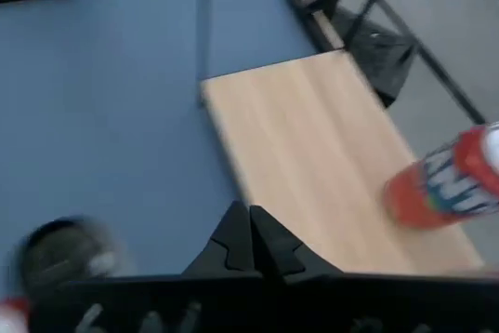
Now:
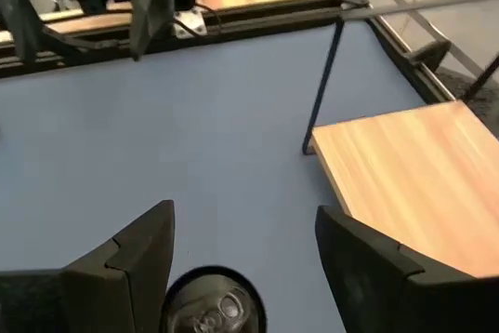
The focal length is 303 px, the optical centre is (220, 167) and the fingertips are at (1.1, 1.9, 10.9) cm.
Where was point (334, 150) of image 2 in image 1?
[225, 105]
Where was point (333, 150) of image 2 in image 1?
[223, 105]
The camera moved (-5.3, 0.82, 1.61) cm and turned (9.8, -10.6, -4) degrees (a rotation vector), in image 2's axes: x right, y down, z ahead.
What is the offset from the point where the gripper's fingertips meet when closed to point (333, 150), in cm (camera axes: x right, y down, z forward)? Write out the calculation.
Match in image 1: (223, 105)
Lens distortion: small
Corrected for the turn = (223, 105) rotated by (-9.8, 10.6, 4) degrees = (282, 159)
Shift in x = 282 - 333 = -51 px
Pixels from centre = 282 - 220 = 62 px
Depth = (focal length * move right - pixels from centre * move ahead) / shift = (303 * (-5.3) - 62 * 1.61) / (-51) = (-1605.9 - 99.82) / (-51) = -1705.72 / (-51) = 33.4 cm
Right of the camera = (x - centre x) * depth / focal length = (333 - 220) * 33.4 / 303 = 12.5 cm
Down from the camera = (y - centre y) * depth / focal length = (150 - 167) * 33.4 / 303 = -1.9 cm
From the fingertips = (right, down, depth) - fingertips = (12.5, -1.9, 33.4) - (1.1, 1.9, 10.9) = (11.4, -3.8, 22.5) cm
Would closing now pinch that exact spot? no
